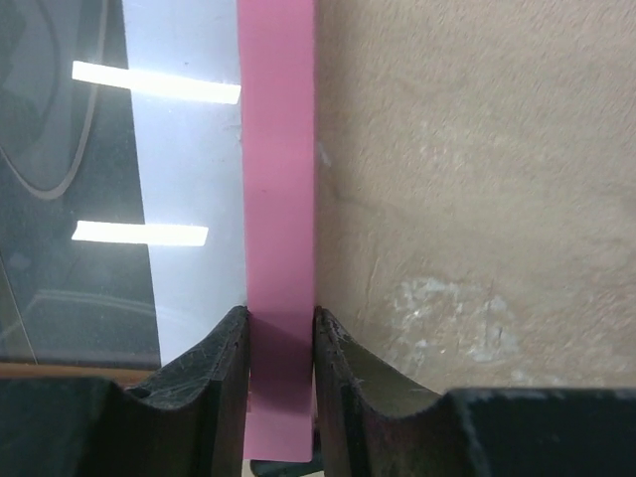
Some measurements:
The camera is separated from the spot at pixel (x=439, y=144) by 5.3 in.
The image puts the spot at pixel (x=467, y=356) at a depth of 6.1 in.
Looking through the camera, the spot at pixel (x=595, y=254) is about 5.6 in away.
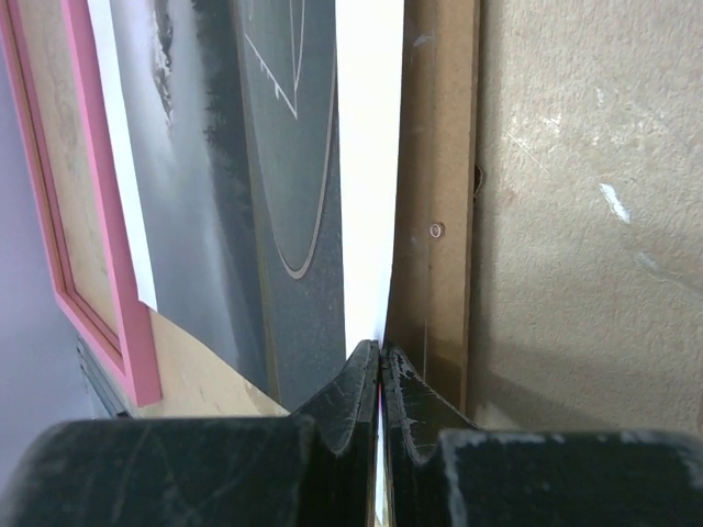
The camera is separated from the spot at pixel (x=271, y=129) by 7.5 in.
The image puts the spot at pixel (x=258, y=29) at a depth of 7.3 in.
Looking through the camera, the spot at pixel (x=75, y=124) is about 18.3 in away.
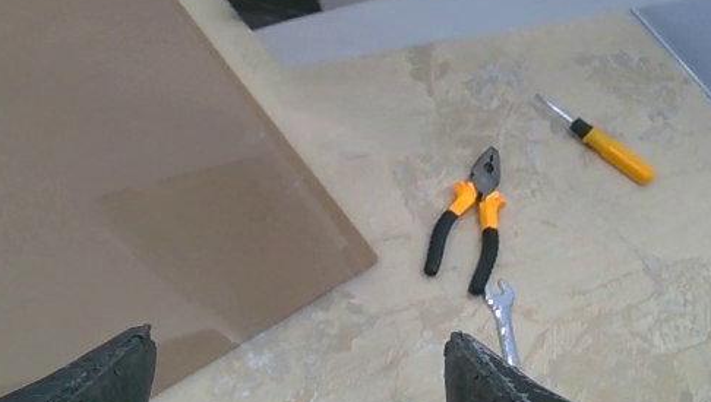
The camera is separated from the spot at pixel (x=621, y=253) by 21.6 in.
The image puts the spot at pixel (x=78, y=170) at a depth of 18.2 in.
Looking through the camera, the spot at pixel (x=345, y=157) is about 20.9 in away.
